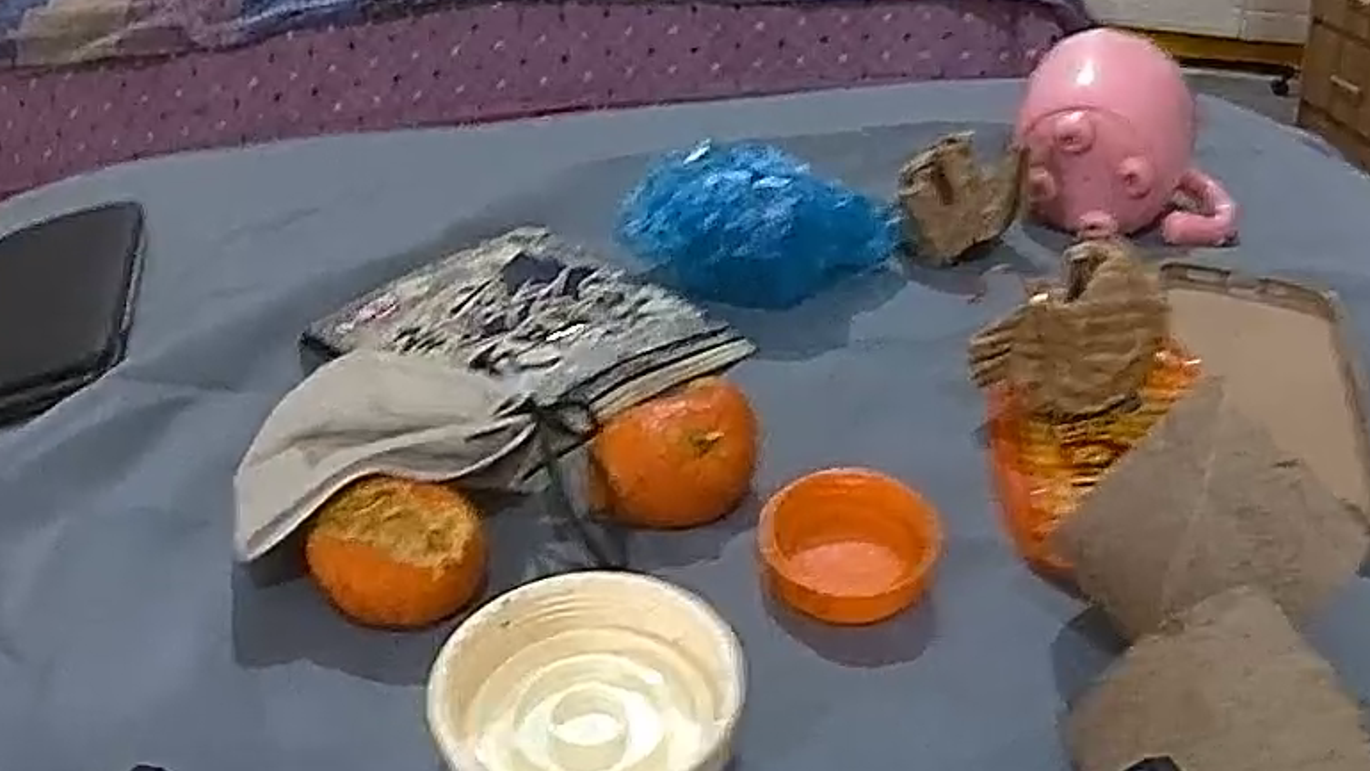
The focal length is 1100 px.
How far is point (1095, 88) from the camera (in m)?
0.392
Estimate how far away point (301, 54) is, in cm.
120.3
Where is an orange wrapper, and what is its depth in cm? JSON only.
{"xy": [1075, 451], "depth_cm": 28.7}
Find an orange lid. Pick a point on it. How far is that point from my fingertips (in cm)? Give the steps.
Where the fingertips would meet: pixel (641, 756), depth: about 13.1 cm
Orange lid: pixel (847, 543), depth: about 26.1 cm
Forward = object depth - fingertip depth = 26.1 - 13.1 = 13.0 cm
Right of the fingertips: about 4.9 cm
Down from the fingertips: about -1.7 cm
Straight-line distance = sqrt(forward^2 + right^2 + down^2) = sqrt(13.0^2 + 4.9^2 + (-1.7)^2) = 14.0 cm
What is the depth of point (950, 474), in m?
0.290
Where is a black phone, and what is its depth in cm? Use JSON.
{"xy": [38, 312], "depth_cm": 38.0}
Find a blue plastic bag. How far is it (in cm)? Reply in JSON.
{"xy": [758, 223], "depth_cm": 35.5}
